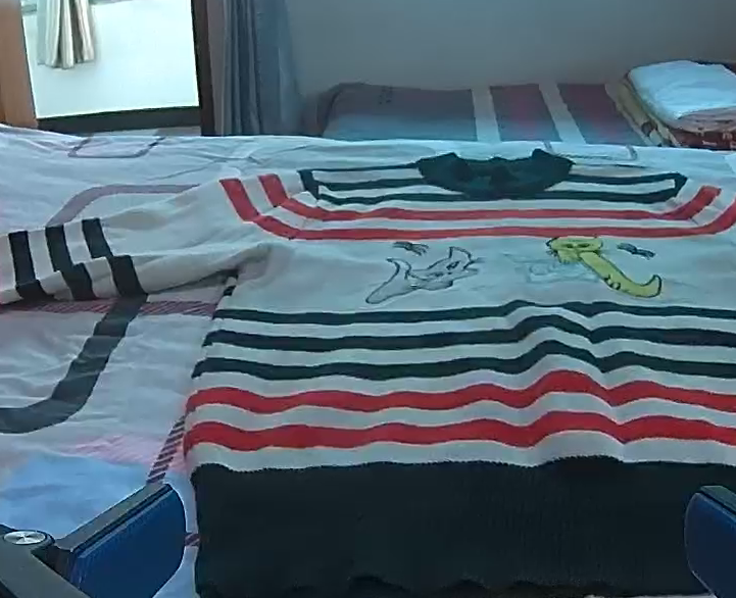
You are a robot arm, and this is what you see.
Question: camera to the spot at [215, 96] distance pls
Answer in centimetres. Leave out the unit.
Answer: 227.4

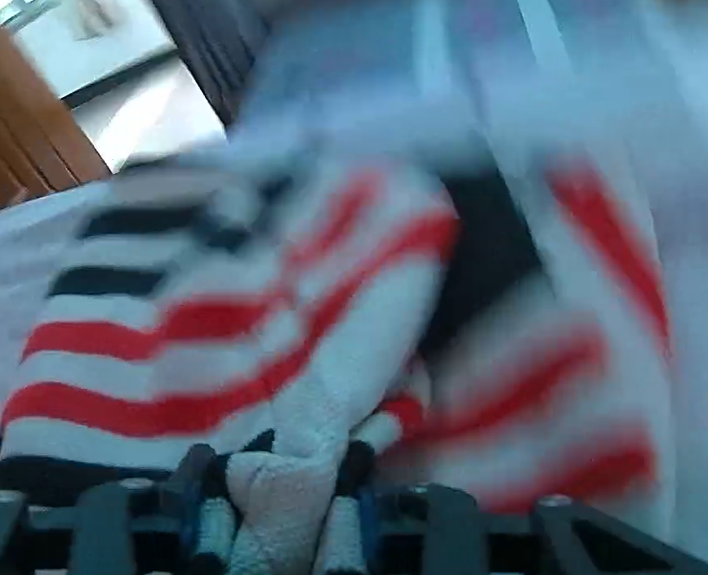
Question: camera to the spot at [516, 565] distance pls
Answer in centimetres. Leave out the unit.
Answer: 8.4

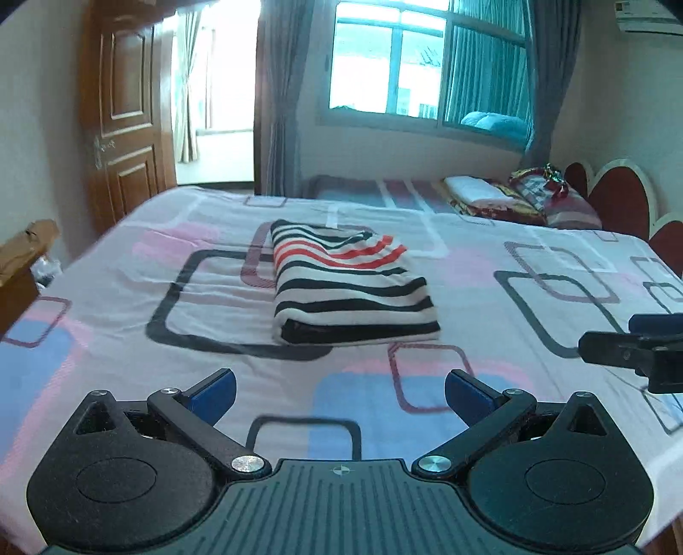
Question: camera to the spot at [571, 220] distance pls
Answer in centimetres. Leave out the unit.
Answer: 152.5

